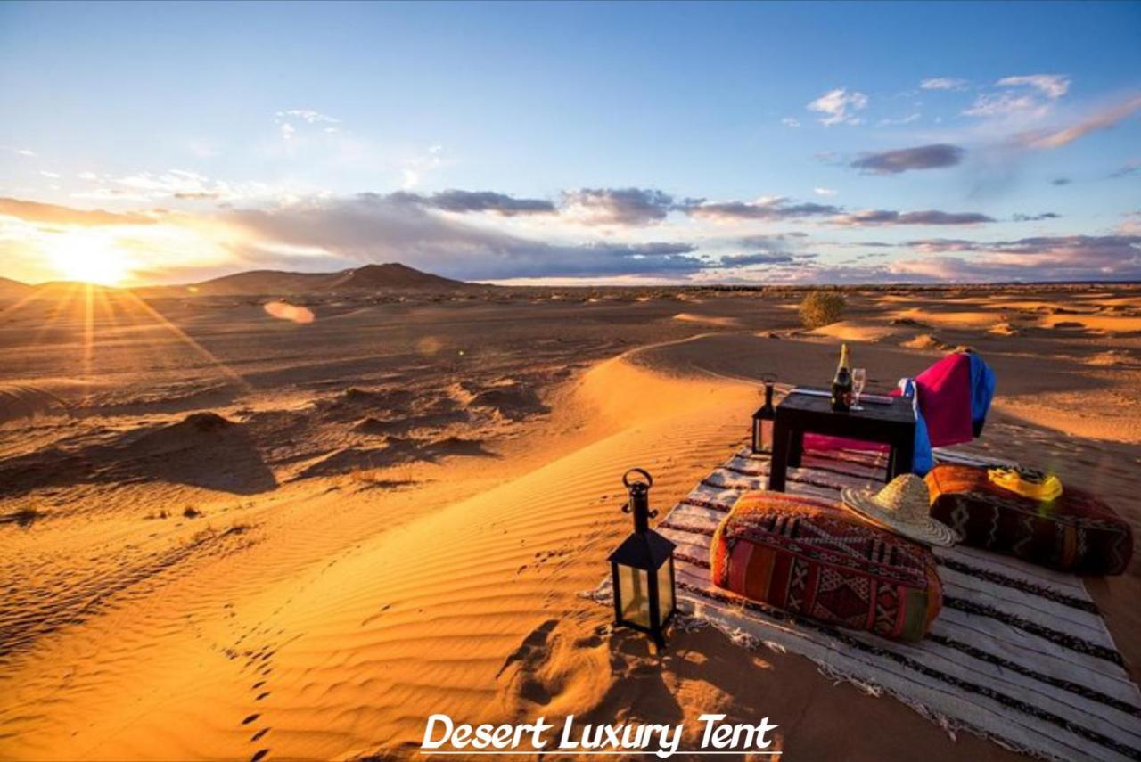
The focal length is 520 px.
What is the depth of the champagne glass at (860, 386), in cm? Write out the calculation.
Edges: (855, 368), (855, 409)
Physical size: about 36.8 cm
Size in the image = 409 - 368 = 41 px
Distance from the camera = focal length * physical size / size in the image = 520 * 36.8 / 41 = 466.7 cm
